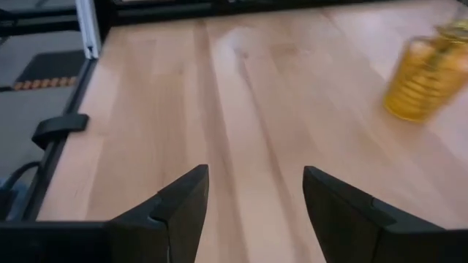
For the fingers to line up with the yellow vase, the hand should shift 18.6 cm to the right.
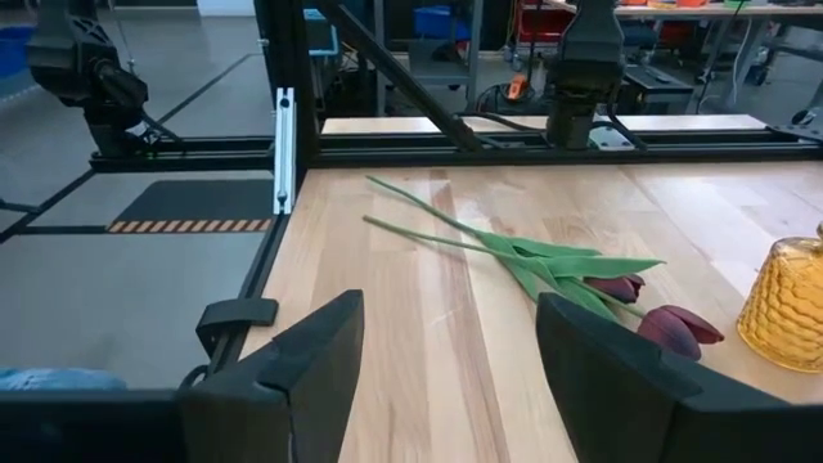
For the fingers to line up with the long stem near <404, 193>, the hand should shift 2.3 cm to the left.
